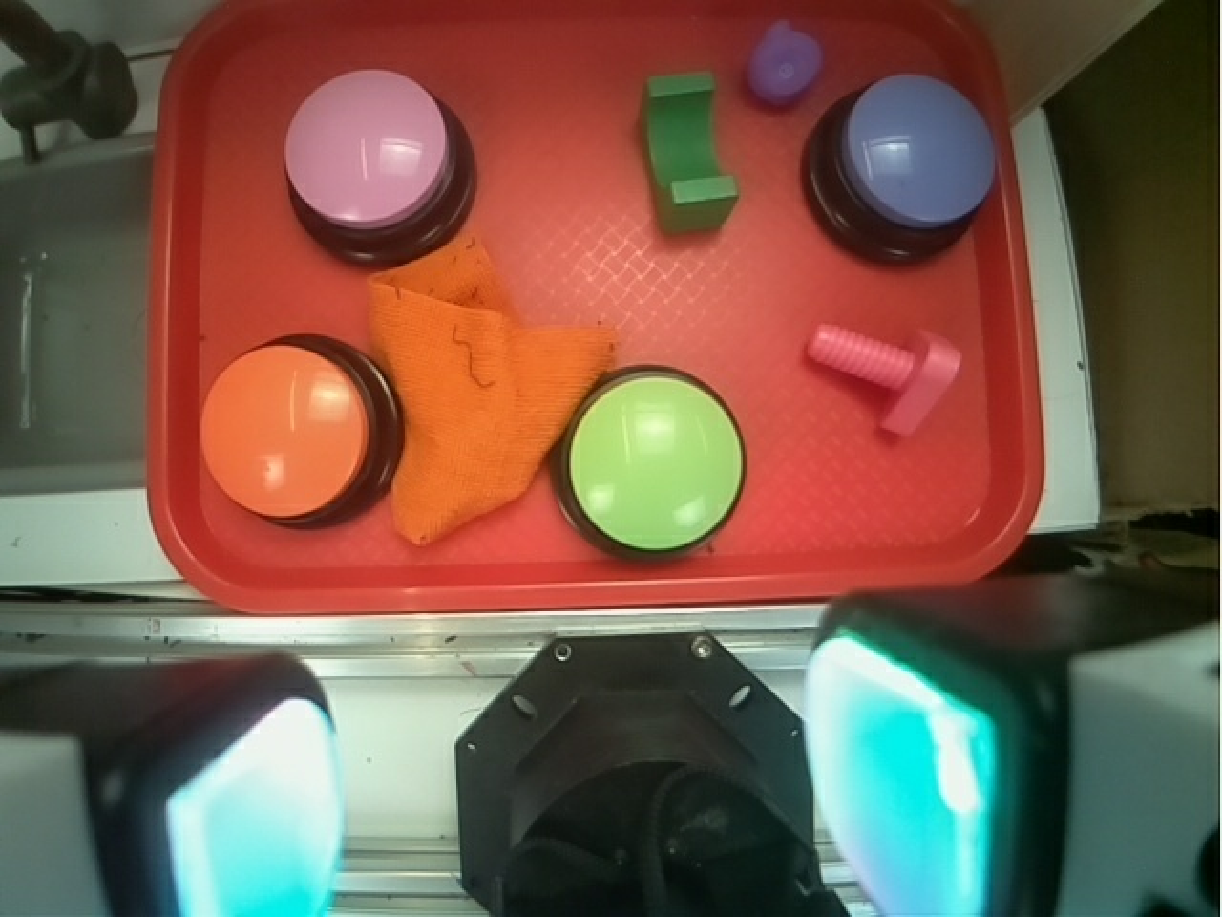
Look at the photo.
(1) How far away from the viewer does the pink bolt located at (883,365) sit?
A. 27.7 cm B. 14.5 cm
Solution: A.
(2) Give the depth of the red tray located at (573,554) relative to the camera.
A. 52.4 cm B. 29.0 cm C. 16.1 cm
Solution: B.
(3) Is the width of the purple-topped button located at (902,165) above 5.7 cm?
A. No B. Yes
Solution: B.
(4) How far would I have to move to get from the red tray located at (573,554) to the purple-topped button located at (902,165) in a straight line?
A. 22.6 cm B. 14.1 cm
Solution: A.
